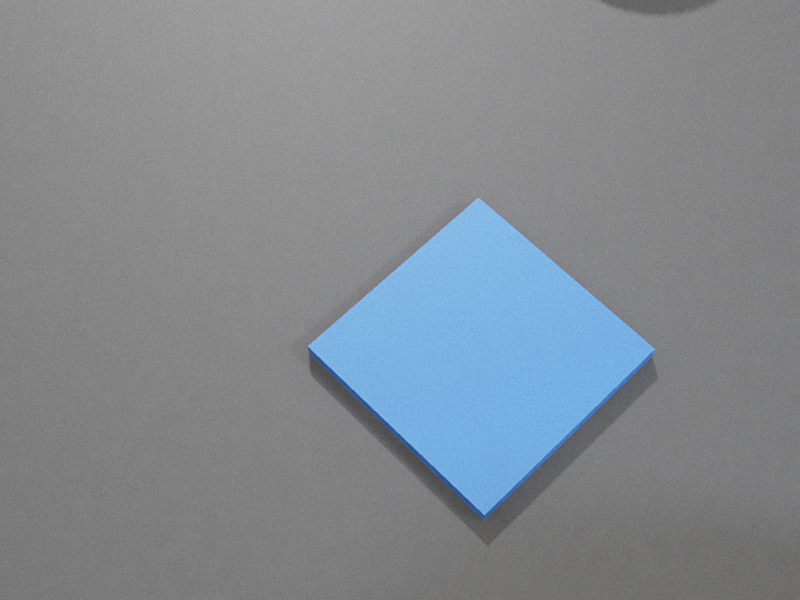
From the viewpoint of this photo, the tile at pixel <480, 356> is 12.1 inches away.
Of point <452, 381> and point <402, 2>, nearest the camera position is point <452, 381>.
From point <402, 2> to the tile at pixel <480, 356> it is 4.0 inches.
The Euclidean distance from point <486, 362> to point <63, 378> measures 3.7 inches.
